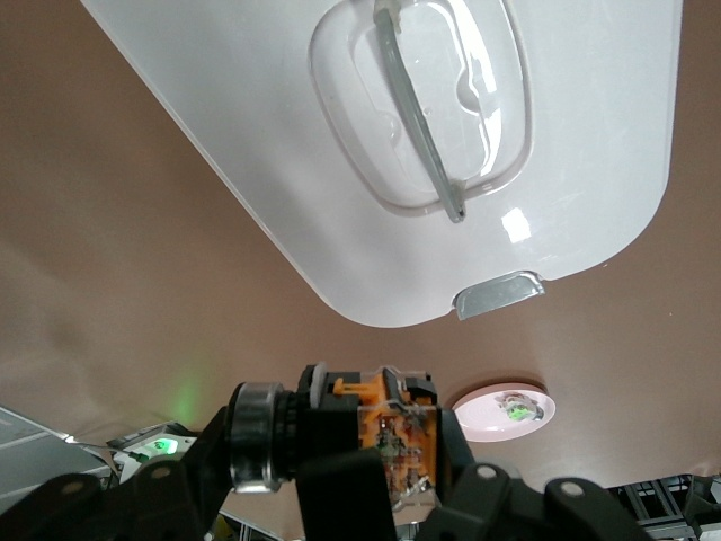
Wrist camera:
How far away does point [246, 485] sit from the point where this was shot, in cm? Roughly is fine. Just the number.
13
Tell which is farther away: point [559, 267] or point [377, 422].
point [559, 267]
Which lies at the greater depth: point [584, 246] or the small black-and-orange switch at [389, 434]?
point [584, 246]
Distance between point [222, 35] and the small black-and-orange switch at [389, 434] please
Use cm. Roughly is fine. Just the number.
18
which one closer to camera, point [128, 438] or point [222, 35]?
point [222, 35]
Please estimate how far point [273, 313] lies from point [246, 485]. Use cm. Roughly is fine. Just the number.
43
